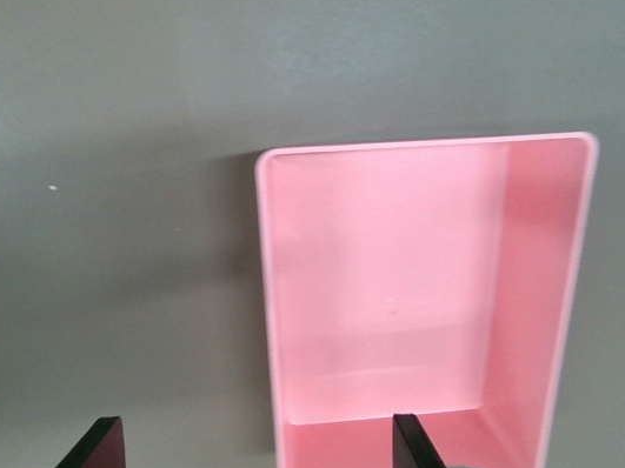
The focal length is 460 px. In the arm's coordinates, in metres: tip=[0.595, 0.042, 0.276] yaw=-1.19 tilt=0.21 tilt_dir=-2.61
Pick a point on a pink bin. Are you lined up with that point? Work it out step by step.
Pink bin: at (420, 260)
Where the gripper would land: (263, 258)
Offset right in the picture ≈ 0.151 m
Offset up in the picture ≈ -0.037 m
Picture right, in the arm's axes = (cos(yaw), sin(yaw)) = (cos(-1.19), sin(-1.19)) = (0.372, -0.928)
Picture up, in the arm's axes = (-sin(yaw), cos(yaw)) = (0.928, 0.372)
Move = offset right × picture right + offset up × picture up = 0.151 × (0.372, -0.928) + (-0.037) × (0.928, 0.372) = (0.022, -0.154) m
New position = tip + move = (0.595, 0.042) + (0.022, -0.154) = (0.617, -0.112) m
Length of the move = √(0.022² + (-0.154)²) = 0.156 m
Lined up (within 0.02 m)? 0.156 ≥ 0.02, so no
